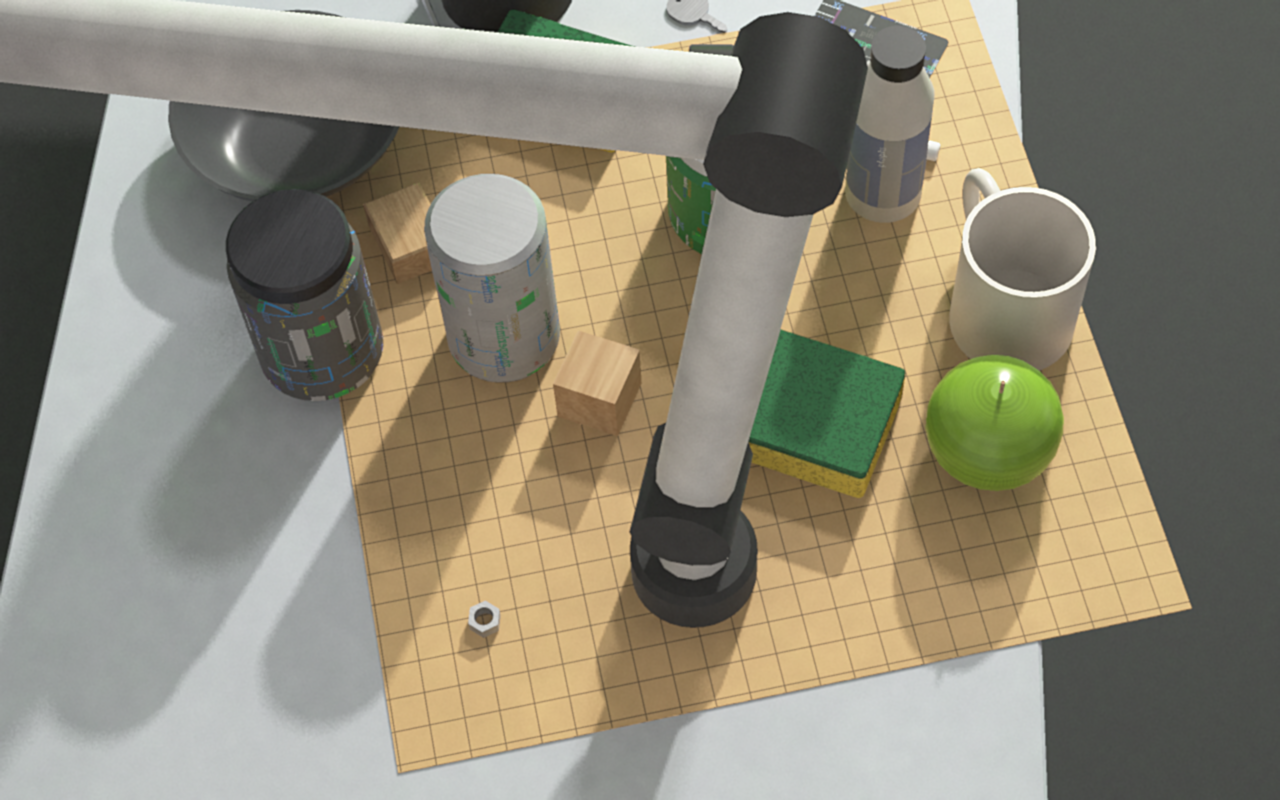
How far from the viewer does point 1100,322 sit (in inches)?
87.46

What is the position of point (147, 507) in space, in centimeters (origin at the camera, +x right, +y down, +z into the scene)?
(-27.9, 6.1, 123.6)

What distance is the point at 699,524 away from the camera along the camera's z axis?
1083 millimetres

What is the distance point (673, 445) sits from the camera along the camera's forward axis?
104.8 cm

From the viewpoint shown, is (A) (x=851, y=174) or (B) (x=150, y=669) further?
(A) (x=851, y=174)

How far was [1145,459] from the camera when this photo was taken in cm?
214.2

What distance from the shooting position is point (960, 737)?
3.775 ft

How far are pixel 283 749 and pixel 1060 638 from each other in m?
1.066

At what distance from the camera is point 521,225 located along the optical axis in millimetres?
1173

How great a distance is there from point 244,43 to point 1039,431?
511 millimetres

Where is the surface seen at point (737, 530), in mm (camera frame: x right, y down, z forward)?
(52, 70, 1175)

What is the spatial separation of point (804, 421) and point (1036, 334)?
13.9 cm

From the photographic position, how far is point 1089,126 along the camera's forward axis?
234.4 centimetres

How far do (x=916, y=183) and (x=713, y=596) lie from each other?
0.966 ft

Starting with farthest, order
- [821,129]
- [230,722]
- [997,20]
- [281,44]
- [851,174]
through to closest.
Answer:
[997,20] → [851,174] → [230,722] → [281,44] → [821,129]

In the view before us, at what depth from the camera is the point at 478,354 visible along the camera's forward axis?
1.238 m

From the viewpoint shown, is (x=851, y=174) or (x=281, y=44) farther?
(x=851, y=174)

